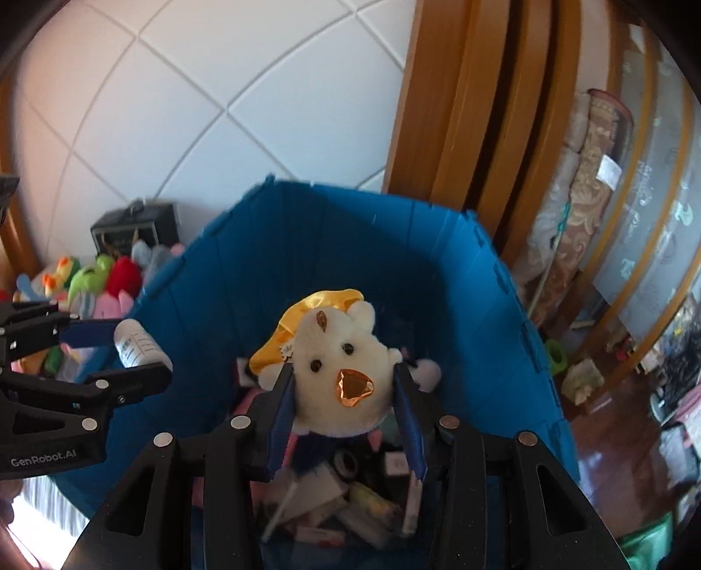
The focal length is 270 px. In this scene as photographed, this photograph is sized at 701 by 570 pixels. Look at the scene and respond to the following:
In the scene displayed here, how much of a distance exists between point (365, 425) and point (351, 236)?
44.6cm

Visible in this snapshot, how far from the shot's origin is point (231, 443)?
64 millimetres

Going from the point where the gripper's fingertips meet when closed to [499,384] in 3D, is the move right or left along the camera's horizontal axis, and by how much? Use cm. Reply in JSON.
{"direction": "right", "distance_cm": 17.1}

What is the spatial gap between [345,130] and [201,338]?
578mm

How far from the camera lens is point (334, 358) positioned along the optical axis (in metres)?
0.11

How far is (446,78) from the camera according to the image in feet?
1.35

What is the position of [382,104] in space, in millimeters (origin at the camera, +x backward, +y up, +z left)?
(-541, 478, -88)

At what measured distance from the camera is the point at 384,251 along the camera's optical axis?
51.9cm

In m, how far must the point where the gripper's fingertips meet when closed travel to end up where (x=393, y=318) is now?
0.47

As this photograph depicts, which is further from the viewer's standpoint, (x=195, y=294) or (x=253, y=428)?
(x=195, y=294)

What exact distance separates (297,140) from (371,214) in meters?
0.32

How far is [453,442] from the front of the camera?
0.217 feet

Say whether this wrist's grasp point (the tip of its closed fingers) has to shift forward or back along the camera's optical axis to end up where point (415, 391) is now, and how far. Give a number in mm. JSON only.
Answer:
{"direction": "back", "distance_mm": 34}

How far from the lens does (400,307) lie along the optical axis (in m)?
0.58

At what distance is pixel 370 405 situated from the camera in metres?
0.10

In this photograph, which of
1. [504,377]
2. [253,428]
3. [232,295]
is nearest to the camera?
[253,428]

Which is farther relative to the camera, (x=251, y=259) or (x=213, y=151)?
(x=213, y=151)

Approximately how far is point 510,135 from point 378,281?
47.3cm

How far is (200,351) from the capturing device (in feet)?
0.99

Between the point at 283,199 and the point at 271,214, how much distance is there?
1.86 inches

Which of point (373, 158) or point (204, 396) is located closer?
point (204, 396)

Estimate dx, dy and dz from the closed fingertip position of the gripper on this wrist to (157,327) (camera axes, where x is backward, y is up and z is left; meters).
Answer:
(-0.093, 0.007, 0.192)

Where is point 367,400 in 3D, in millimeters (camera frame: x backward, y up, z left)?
(-102, -41, -8)

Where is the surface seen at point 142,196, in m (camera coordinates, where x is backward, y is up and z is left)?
(-0.638, 0.323, 0.656)

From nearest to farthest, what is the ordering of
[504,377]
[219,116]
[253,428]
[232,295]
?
[253,428]
[504,377]
[232,295]
[219,116]

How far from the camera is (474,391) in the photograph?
30.8 centimetres

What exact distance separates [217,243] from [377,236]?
30.1cm
